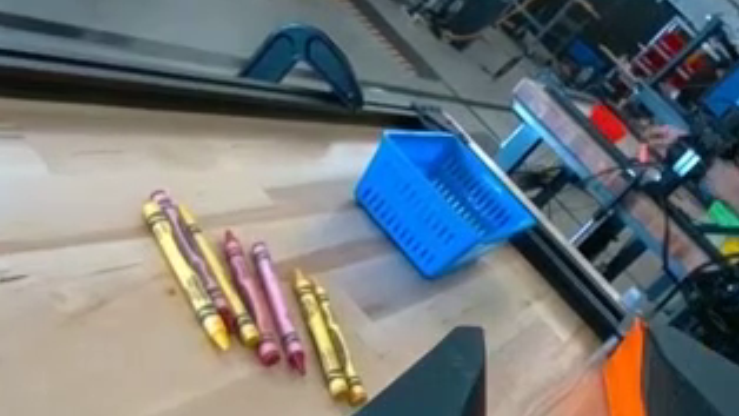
depth from camera for the spot at (62, 34)
Answer:
2.33m
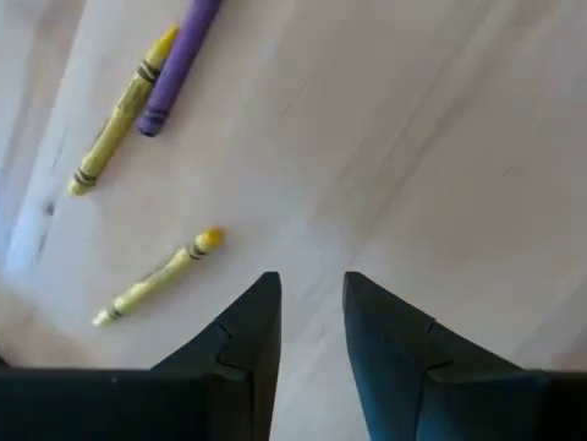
depth from camera for the spot at (33, 22)
Answer:
0.18m
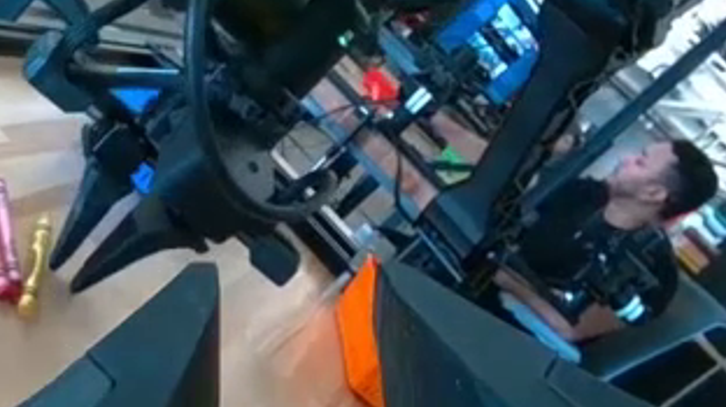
depth from camera for the spot at (57, 212)
Answer:
0.44m
